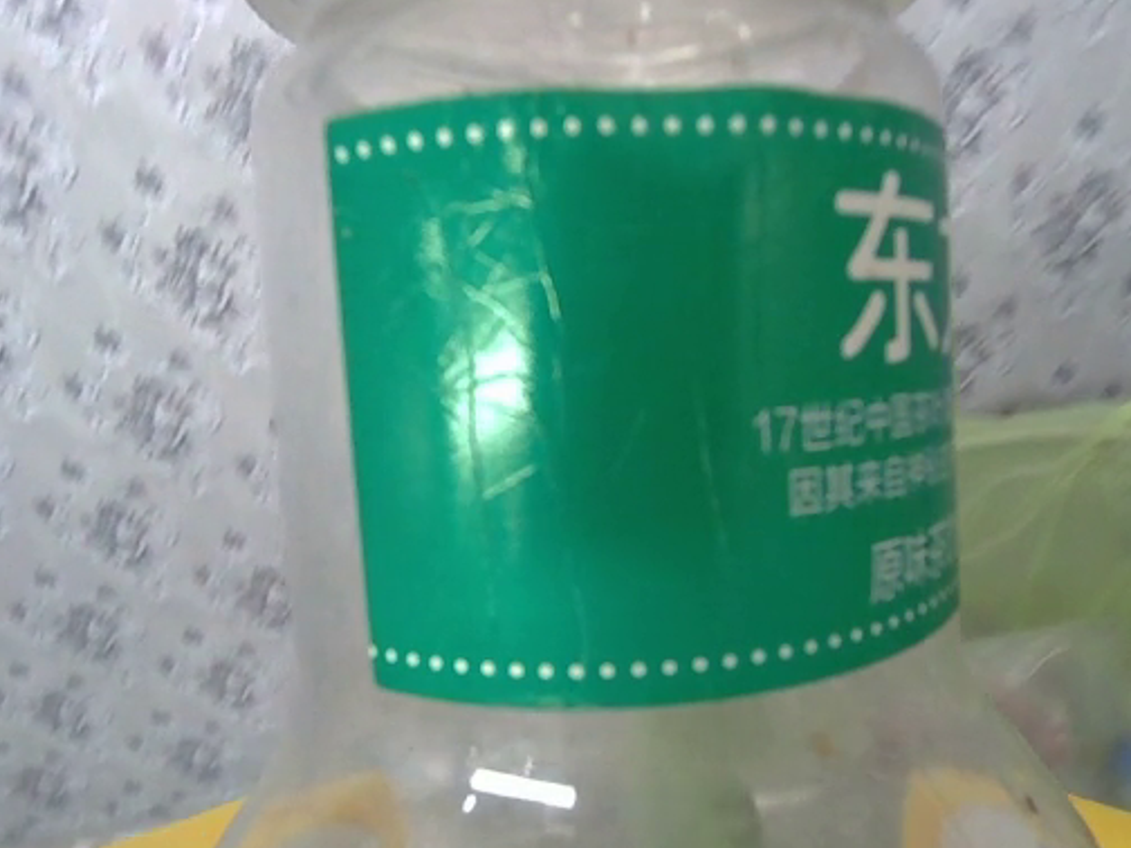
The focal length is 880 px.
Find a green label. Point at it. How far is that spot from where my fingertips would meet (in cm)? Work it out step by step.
Where the fingertips would meet: at (650, 810), depth ≈ 9.3 cm
Green label: at (649, 321), depth ≈ 9.1 cm
Ahead = object depth − fingertip depth = 9.1 − 9.3 = -0.2 cm
Right of the fingertips ≈ 0.0 cm
Down from the fingertips ≈ -5.2 cm
Total distance = √(ahead² + right² + down²) = √((-0.2)² + 0.0² + (-5.2)²) = 5.2 cm
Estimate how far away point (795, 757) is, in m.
0.11
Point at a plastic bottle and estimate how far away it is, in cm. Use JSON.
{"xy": [645, 745], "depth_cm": 10.5}
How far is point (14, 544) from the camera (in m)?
0.48
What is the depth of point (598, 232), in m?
0.09
